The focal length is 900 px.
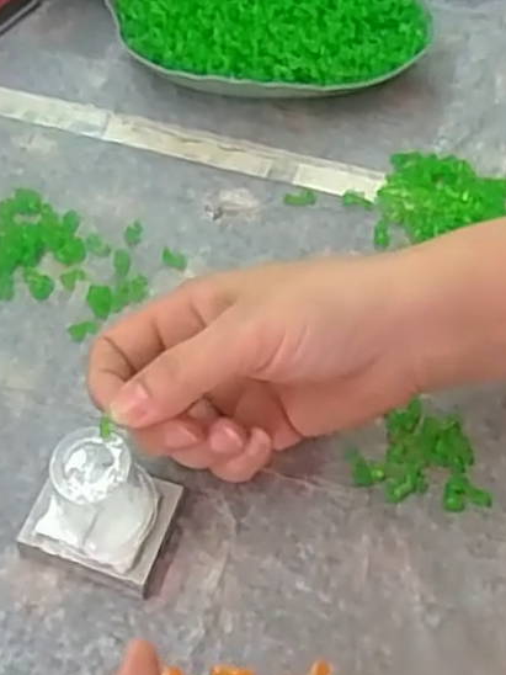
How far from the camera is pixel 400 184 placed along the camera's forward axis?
1.406 feet

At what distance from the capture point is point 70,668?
0.312 meters

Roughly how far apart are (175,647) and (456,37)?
35.0cm

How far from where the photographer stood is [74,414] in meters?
0.365

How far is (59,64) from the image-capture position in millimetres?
487

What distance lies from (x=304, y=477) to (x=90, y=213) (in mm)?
166

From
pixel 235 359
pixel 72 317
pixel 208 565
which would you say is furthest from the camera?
pixel 72 317

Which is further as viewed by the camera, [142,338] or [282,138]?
[282,138]

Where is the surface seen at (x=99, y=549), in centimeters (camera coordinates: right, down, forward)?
(-5.4, 7.4, 32.1)

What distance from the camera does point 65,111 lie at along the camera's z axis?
1.524ft

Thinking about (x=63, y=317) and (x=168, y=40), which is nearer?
(x=63, y=317)

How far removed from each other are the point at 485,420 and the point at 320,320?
3.98 inches

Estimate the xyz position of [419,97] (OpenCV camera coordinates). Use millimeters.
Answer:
(87, -125, 466)

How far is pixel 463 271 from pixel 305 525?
109 millimetres

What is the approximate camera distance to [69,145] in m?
0.449

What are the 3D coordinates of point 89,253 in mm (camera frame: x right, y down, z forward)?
(-75, -39, 408)

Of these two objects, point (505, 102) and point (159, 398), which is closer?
point (159, 398)

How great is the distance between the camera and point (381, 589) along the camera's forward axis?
1.066 ft

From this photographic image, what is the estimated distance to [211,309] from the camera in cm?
31.6

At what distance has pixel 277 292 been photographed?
0.984ft

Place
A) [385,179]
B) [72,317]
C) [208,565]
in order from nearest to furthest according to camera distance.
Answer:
[208,565], [72,317], [385,179]

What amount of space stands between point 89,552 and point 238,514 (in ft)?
0.185

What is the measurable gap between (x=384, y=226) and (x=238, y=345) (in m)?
0.149
